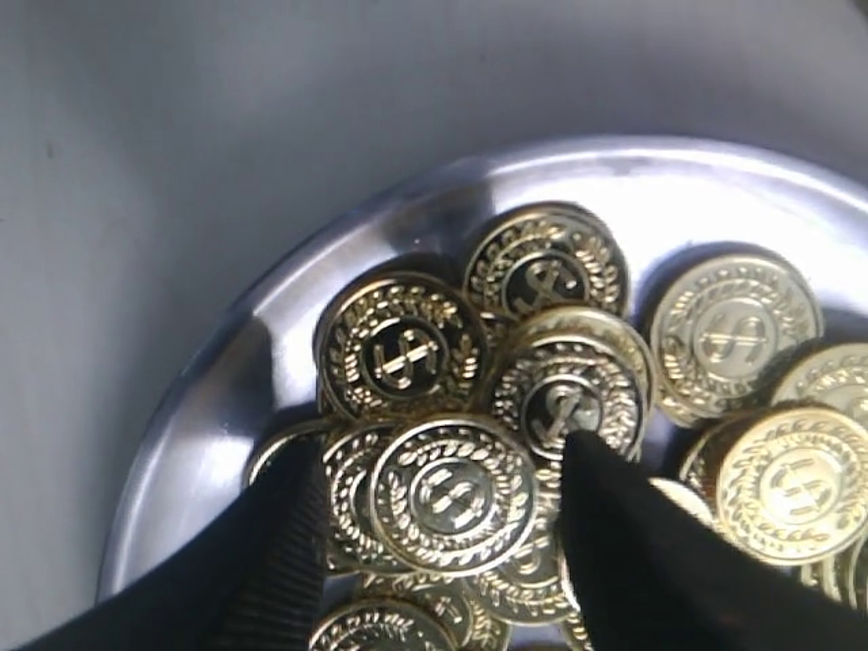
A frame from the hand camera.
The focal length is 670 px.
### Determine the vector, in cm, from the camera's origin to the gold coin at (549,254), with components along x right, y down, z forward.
2.3, -0.9, 13.3

